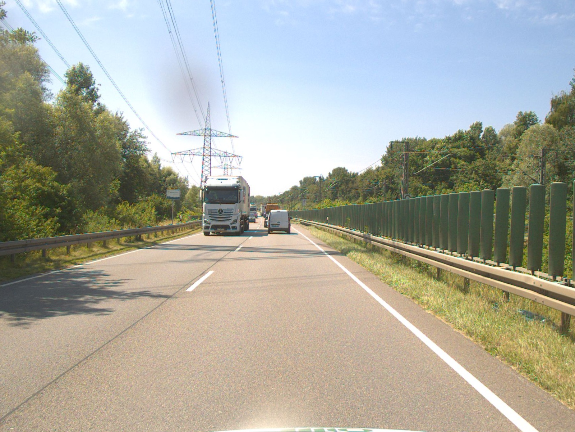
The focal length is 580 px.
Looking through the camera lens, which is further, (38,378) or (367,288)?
(367,288)

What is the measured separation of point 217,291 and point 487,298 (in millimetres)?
5043

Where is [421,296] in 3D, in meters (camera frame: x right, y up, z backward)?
(2.46, -1.40, -10.63)

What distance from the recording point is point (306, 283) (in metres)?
12.9

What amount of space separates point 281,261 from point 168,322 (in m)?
10.9

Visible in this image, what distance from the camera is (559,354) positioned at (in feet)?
20.6

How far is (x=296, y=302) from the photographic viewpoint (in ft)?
33.4

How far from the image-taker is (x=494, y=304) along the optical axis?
28.9 feet

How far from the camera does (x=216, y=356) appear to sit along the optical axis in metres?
6.27

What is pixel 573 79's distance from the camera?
66781 mm

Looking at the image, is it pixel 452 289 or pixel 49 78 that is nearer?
pixel 452 289

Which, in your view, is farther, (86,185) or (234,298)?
(86,185)

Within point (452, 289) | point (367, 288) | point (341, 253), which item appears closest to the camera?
point (452, 289)

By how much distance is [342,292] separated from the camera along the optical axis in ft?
37.8

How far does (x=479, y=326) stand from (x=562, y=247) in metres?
1.50

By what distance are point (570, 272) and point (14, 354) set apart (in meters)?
6.77

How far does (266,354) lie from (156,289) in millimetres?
5612

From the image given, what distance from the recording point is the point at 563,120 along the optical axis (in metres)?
78.2

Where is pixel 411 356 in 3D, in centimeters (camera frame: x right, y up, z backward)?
(137, -148, -643)

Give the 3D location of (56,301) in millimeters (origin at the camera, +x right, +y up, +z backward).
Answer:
(-3946, -1391, -9988)

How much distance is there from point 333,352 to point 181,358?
1670 mm

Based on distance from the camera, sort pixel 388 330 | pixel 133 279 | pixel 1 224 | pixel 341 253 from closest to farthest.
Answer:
pixel 388 330
pixel 133 279
pixel 1 224
pixel 341 253

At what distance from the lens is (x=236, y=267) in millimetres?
16524
